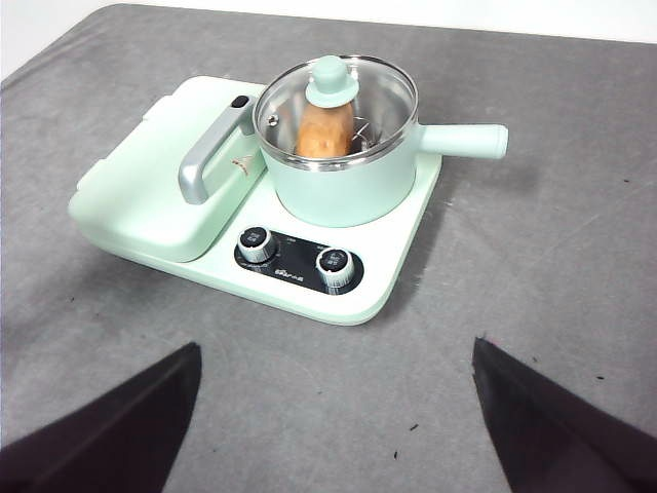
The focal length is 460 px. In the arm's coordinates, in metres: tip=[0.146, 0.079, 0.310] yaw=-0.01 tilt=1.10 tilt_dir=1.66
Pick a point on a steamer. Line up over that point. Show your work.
Steamer: at (339, 174)
Spot straight below the gripper: below the picture
Gap right in the picture: about -0.027 m
Gap up in the picture: about 0.254 m
Picture right, in the arm's axes = (cos(yaw), sin(yaw)) = (cos(-0.01), sin(-0.01)) = (1.000, -0.010)
Picture up, in the arm's axes = (-sin(yaw), cos(yaw)) = (0.010, 1.000)
Move = gap right * picture right + gap up * picture up = -0.027 * (1.000, -0.010) + 0.254 * (0.010, 1.000) = (-0.024, 0.254) m
New position = tip + move = (0.146, 0.079) + (-0.024, 0.254) = (0.122, 0.333) m
Distance to move = sqrt((-0.024)^2 + 0.254^2) = 0.255 m
Already lined up (within 0.02 m)? 0.255 >= 0.02, so no
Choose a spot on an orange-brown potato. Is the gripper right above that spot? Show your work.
Orange-brown potato: at (324, 130)
Spot straight below the gripper: below the picture
Gap right in the picture: about -0.038 m
Gap up in the picture: about 0.304 m
Picture right, in the arm's axes = (cos(yaw), sin(yaw)) = (cos(-0.01), sin(-0.01)) = (1.000, -0.010)
Picture up, in the arm's axes = (-sin(yaw), cos(yaw)) = (0.010, 1.000)
Move = gap right * picture right + gap up * picture up = -0.038 * (1.000, -0.010) + 0.304 * (0.010, 1.000) = (-0.035, 0.304) m
New position = tip + move = (0.146, 0.079) + (-0.035, 0.304) = (0.111, 0.383) m
Distance to move = sqrt((-0.035)^2 + 0.304^2) = 0.306 m
Lined up (within 0.02 m)? 0.306 >= 0.02, so no
